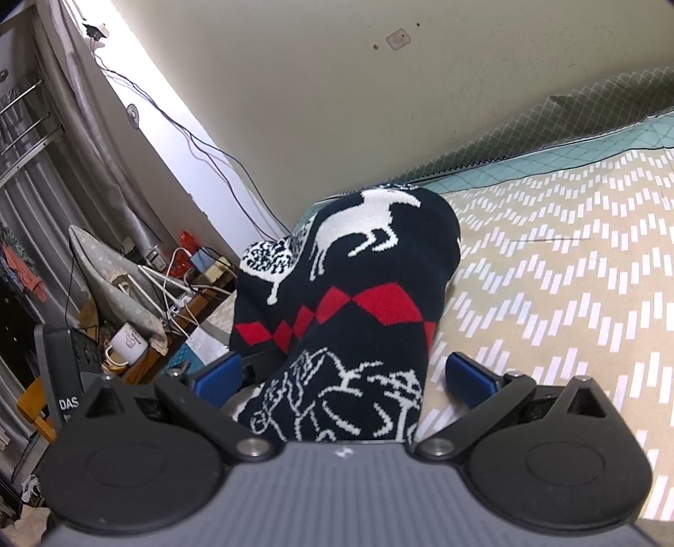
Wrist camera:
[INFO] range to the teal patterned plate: no teal patterned plate in this image
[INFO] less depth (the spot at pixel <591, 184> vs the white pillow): not in this picture
[INFO] est. distance the spot at pixel <252, 60> to the spot at pixel <516, 355>: 64.4 cm
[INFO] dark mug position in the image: not in this picture
[INFO] 3D dist the mug at <127, 341> to the spot at pixel <123, 276>: 16.5 cm
